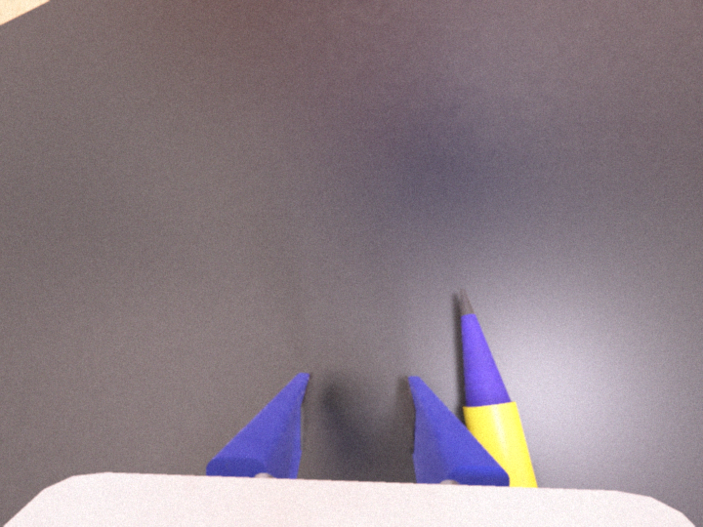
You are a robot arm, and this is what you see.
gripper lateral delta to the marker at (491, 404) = Right by 4 cm
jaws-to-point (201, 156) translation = Left by 8 cm, then up by 9 cm, then forward by 8 cm
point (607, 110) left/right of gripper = Right
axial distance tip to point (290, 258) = 4 cm
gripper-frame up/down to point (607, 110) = Up by 11 cm
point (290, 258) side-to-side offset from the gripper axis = Left by 3 cm
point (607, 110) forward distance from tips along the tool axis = 5 cm
